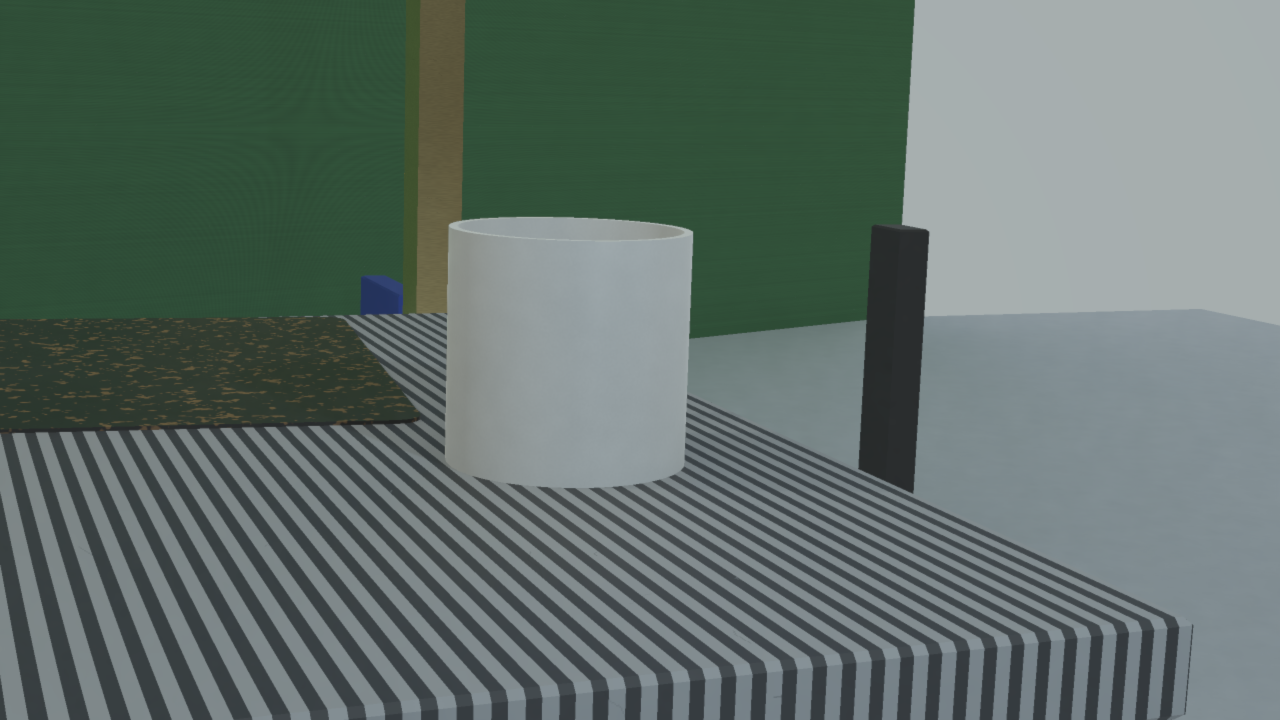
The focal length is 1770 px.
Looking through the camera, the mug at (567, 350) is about 0.57 m away.
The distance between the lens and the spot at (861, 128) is 5.84 m.
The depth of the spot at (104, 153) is 4.12 m.
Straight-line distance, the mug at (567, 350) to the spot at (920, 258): 2.54 m.
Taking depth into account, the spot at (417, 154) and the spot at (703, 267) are 3.04 m apart.
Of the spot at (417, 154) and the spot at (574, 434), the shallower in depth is the spot at (574, 434).
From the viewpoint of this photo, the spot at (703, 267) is 5.46 m away.
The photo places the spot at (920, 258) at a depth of 3.06 m.
